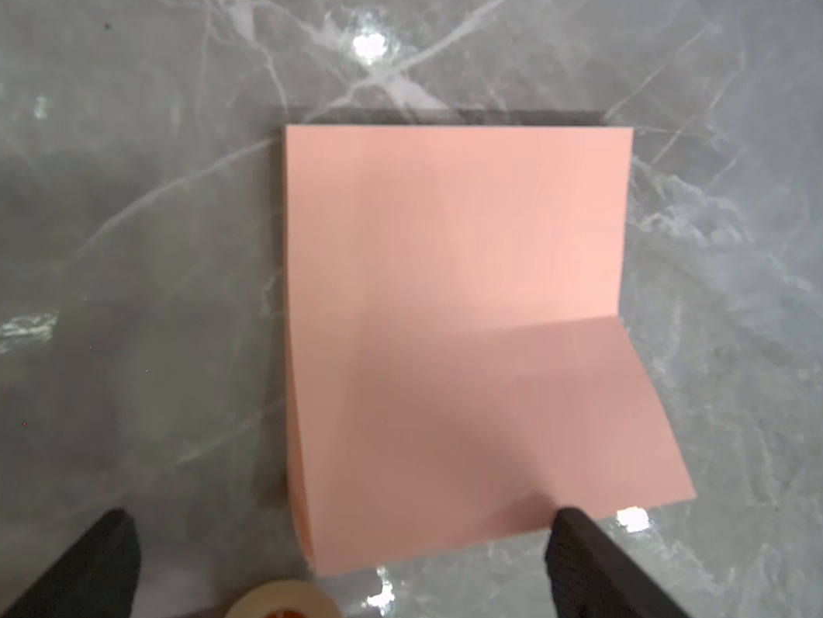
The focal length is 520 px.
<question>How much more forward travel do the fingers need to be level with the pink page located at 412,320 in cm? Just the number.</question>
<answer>2.7</answer>
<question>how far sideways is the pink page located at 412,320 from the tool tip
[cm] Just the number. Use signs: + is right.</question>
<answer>1.4</answer>
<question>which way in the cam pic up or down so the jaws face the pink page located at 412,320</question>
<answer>up</answer>
